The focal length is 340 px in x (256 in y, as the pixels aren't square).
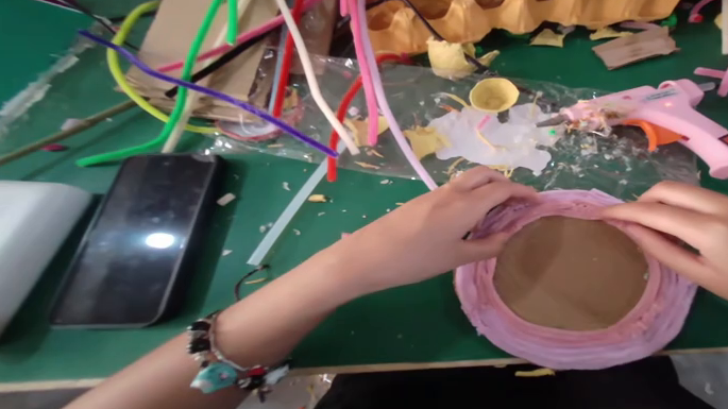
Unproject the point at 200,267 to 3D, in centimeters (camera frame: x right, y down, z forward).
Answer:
(-10.7, 5.8, 28.0)

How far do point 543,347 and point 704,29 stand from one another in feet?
1.28

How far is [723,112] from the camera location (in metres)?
0.20

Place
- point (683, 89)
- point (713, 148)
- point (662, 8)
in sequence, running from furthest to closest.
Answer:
point (662, 8)
point (683, 89)
point (713, 148)

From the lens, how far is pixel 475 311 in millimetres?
195

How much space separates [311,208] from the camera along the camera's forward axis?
272mm

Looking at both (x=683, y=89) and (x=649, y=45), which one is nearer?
(x=683, y=89)

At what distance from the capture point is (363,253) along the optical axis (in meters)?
0.17

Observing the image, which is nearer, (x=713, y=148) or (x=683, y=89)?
(x=713, y=148)

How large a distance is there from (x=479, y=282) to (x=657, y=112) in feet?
0.67

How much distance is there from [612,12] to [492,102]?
0.541ft

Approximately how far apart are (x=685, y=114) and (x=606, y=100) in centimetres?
5.5

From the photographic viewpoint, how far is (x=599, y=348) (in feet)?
0.54

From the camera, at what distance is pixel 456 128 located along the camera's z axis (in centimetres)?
26.4

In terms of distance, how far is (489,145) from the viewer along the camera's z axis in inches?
9.70

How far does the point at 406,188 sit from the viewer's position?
0.26m

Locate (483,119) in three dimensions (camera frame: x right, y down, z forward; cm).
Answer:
(9.4, -9.1, 25.2)

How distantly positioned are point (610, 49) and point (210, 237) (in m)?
0.39

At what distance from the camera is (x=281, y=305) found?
0.566 feet

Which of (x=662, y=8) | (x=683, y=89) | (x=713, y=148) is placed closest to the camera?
(x=713, y=148)

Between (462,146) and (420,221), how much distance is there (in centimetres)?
11.9

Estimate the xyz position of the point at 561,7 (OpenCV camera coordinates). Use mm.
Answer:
(168, -228, 253)

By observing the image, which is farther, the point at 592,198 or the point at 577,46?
the point at 577,46
